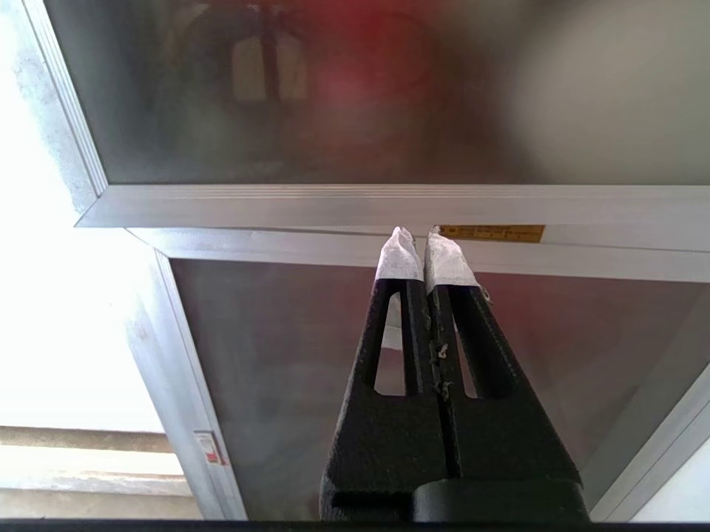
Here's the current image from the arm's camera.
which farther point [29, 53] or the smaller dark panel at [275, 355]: The smaller dark panel at [275, 355].
